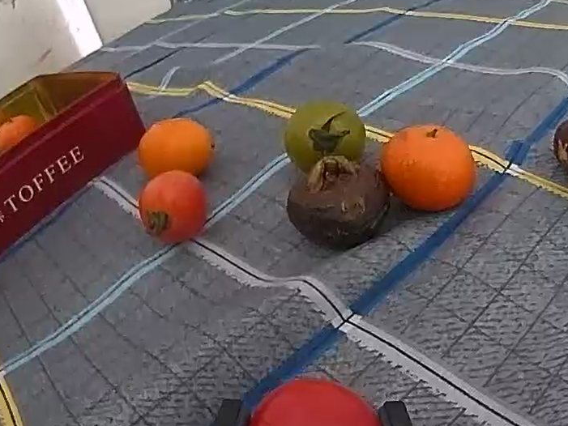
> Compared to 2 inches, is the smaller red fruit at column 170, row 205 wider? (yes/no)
no
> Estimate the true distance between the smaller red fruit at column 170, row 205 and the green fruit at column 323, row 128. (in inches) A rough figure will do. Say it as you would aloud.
three inches
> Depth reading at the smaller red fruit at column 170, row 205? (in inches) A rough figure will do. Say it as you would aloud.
eight inches
